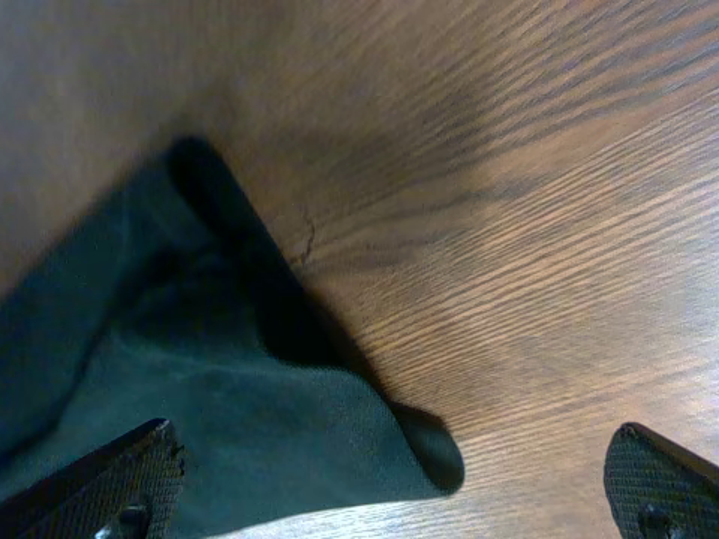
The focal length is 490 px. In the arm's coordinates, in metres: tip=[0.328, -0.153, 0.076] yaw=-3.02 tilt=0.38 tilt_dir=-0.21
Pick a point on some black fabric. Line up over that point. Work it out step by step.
Black fabric: at (297, 428)
Going straight down, the gripper lands at: (480, 298)
Error right in the image: about -0.064 m
Error up in the image: about -0.056 m
Image right, in the arm's axes = (cos(yaw), sin(yaw)) = (cos(-3.02), sin(-3.02)) = (-0.993, -0.121)
Image up, in the arm's axes = (-sin(yaw), cos(yaw)) = (0.121, -0.993)
Move = error right * image right + error up * image up = -0.064 * (-0.993, -0.121) + (-0.056) * (0.121, -0.993) = (0.057, 0.063) m
New position = tip + move = (0.328, -0.153) + (0.057, 0.063) = (0.385, -0.090) m
Distance to move = sqrt(0.057^2 + 0.063^2) = 0.085 m
Lined up before the move (within 0.02 m)? 0.085 >= 0.02, so no
